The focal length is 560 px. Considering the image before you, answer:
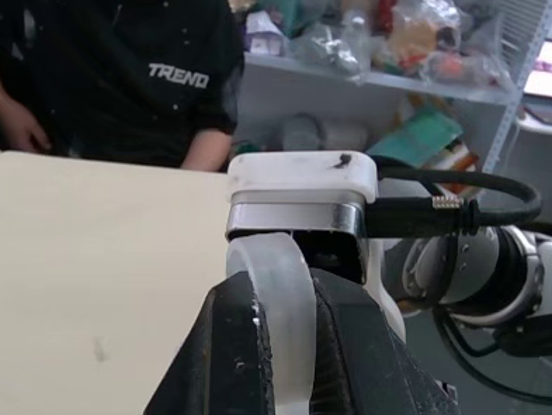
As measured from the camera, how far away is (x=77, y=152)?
1.012 meters

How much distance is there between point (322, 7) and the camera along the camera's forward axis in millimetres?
1582

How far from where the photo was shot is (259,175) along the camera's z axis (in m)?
0.157

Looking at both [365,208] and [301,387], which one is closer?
[301,387]

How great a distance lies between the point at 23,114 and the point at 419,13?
1059mm

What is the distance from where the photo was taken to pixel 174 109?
38.82 inches

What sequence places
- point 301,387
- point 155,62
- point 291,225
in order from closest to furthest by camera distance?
point 301,387 → point 291,225 → point 155,62

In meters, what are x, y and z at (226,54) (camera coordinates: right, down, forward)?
(-0.090, -0.273, 1.009)

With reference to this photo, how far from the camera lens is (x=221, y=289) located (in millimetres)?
89

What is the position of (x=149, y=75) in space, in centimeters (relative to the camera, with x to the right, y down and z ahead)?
(-21.9, -22.7, 95.5)

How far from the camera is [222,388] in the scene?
0.065 m

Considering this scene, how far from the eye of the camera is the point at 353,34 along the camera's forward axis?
5.036ft

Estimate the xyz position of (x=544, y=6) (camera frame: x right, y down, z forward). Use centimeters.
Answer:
(67.5, -50.7, 149.7)

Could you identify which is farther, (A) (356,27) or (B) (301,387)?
(A) (356,27)

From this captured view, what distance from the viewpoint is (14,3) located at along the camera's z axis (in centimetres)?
89.8

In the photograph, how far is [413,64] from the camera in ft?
5.108

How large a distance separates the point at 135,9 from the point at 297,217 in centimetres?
87.7

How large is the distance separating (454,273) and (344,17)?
1390mm

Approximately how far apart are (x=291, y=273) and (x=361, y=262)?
6.8 cm

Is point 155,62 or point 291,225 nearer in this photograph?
point 291,225

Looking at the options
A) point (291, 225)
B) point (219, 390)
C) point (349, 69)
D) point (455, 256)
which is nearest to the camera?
point (219, 390)

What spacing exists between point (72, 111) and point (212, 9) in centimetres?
30.7

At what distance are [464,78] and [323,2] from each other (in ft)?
1.423
